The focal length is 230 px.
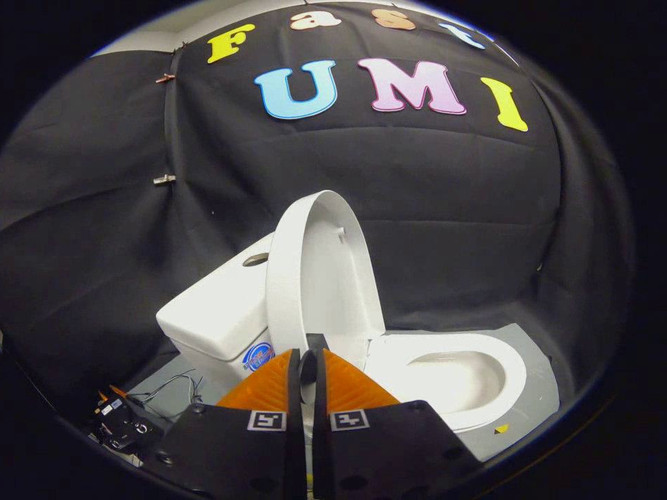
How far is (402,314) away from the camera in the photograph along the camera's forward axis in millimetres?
964

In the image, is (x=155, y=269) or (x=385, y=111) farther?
(x=155, y=269)

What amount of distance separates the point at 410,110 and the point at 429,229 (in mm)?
488

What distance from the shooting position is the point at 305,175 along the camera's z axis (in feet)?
2.435

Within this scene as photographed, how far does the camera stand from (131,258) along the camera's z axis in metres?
0.650

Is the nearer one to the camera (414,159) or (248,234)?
(414,159)

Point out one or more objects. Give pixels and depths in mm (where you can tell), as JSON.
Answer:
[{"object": "seat", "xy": [484, 410]}, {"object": "bowl", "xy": [456, 378]}, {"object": "toilet lid", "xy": [322, 278]}, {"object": "tank", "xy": [213, 316], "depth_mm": 185}]

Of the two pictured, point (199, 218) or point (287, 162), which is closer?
point (287, 162)

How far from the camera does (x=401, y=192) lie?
2.378ft

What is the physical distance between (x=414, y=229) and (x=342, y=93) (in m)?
0.610

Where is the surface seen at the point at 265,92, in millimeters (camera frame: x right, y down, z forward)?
(-228, -681, 623)

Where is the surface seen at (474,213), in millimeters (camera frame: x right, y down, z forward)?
(523, -157, 714)

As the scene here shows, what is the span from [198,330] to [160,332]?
1006mm

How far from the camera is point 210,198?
2.700 ft

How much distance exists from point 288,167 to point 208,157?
35.6 centimetres

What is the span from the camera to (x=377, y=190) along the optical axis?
73.5 cm

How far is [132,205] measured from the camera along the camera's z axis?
0.619 metres

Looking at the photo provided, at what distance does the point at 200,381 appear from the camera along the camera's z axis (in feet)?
2.334
